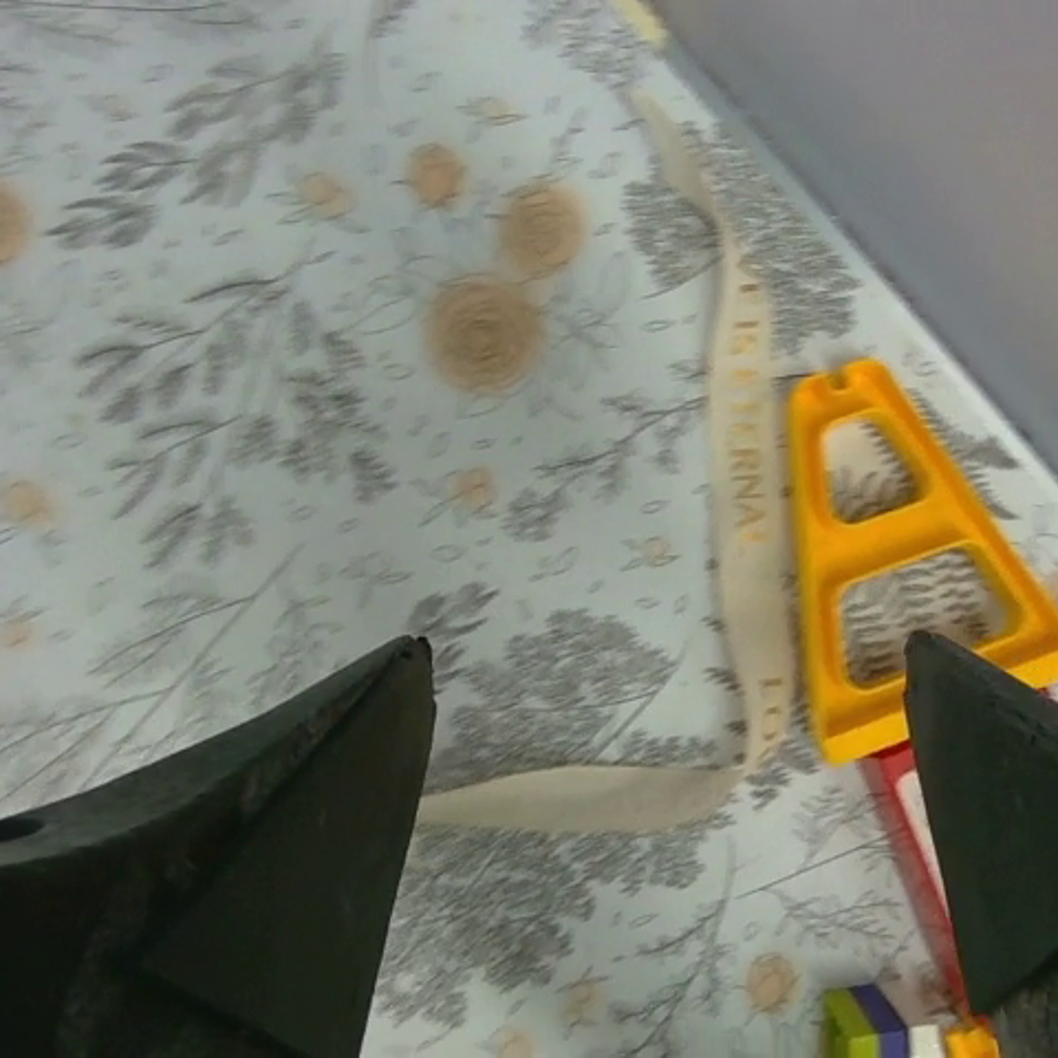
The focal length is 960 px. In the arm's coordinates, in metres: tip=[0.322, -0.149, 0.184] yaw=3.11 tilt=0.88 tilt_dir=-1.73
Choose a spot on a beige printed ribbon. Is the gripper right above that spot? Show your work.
Beige printed ribbon: at (627, 799)
Spot straight below the gripper: (595, 593)
Error right in the picture ≈ 0.011 m
Error up in the picture ≈ -0.072 m
Picture right, in the arm's axes = (cos(yaw), sin(yaw)) = (cos(3.11), sin(3.11)) = (-1.000, 0.032)
Picture up, in the arm's axes = (-sin(yaw), cos(yaw)) = (-0.032, -1.000)
Move = error right × picture right + error up × picture up = 0.011 × (-1.000, 0.032) + (-0.072) × (-0.032, -1.000) = (-0.009, 0.072) m
Goal = tip + move = (0.322, -0.149) + (-0.009, 0.072) = (0.313, -0.077) m
Distance to move = √((-0.009)² + 0.072²) = 0.073 m
Lined up (within 0.02 m)? 0.073 ≥ 0.02, so no
